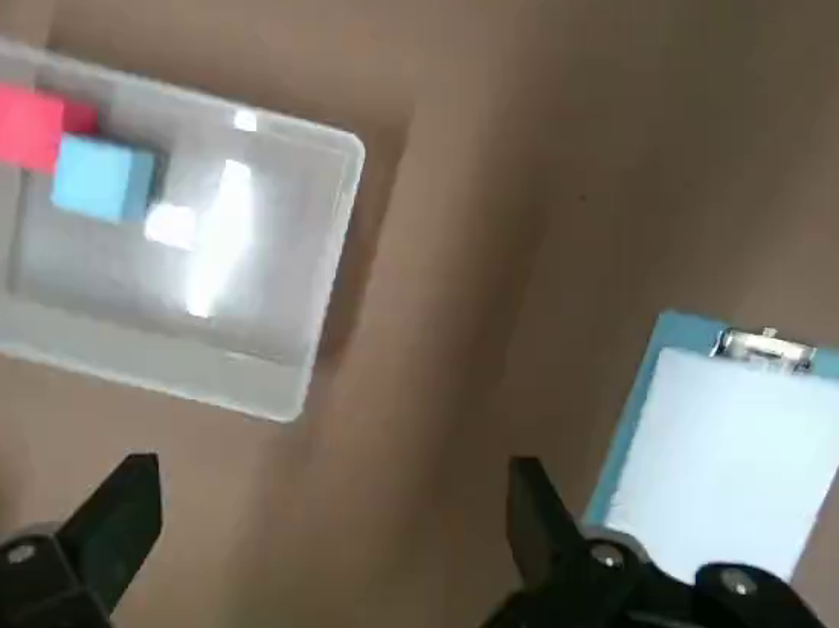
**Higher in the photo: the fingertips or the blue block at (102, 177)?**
the blue block at (102, 177)

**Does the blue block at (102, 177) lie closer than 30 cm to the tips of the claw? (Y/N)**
N

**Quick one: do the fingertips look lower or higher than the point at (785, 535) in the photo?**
higher

